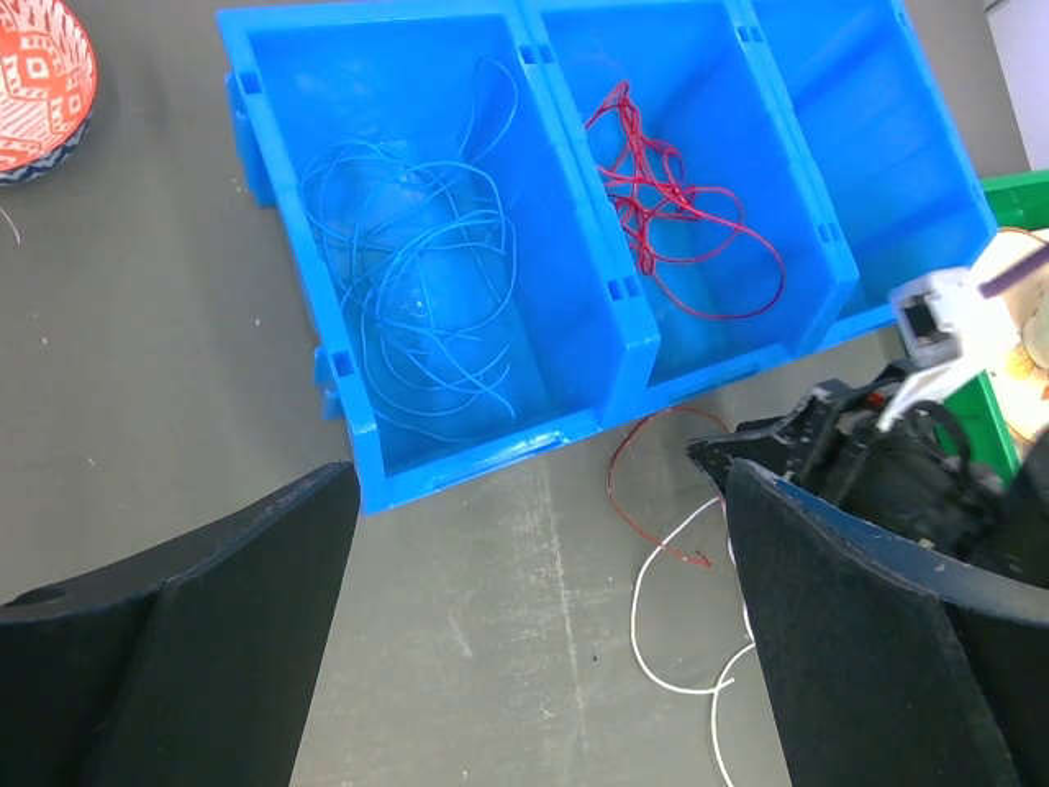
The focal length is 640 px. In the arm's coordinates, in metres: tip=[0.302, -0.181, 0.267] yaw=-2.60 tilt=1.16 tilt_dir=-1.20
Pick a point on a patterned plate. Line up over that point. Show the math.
Patterned plate: pixel (49, 74)
Spot straight below the gripper: (389, 529)
Error right in the image ≈ -0.198 m
Error up in the image ≈ 0.232 m
Image right, in the arm's axes = (cos(yaw), sin(yaw)) = (cos(-2.60), sin(-2.60)) = (-0.857, -0.516)
Image up, in the arm's axes = (-sin(yaw), cos(yaw)) = (0.516, -0.857)
Move = error right × image right + error up × image up = -0.198 × (-0.857, -0.516) + 0.232 × (0.516, -0.857) = (0.289, -0.097) m
Target = tip + move = (0.302, -0.181) + (0.289, -0.097) = (0.591, -0.278) m
Length of the move = √(0.289² + (-0.097)²) = 0.305 m
Already lined up (within 0.02 m)? 0.305 ≥ 0.02, so no
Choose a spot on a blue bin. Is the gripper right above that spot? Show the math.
Blue bin: pixel (377, 72)
Spot straight below the gripper: (389, 529)
Error right in the image ≈ -0.032 m
Error up in the image ≈ 0.238 m
Image right, in the arm's axes = (cos(yaw), sin(yaw)) = (cos(-2.60), sin(-2.60)) = (-0.857, -0.516)
Image up, in the arm's axes = (-sin(yaw), cos(yaw)) = (0.516, -0.857)
Move = error right × image right + error up × image up = -0.032 × (-0.857, -0.516) + 0.238 × (0.516, -0.857) = (0.150, -0.187) m
Target = tip + move = (0.302, -0.181) + (0.150, -0.187) = (0.452, -0.368) m
Length of the move = √(0.150² + (-0.187)²) = 0.240 m
Lined up (within 0.02 m)? 0.240 ≥ 0.02, so no
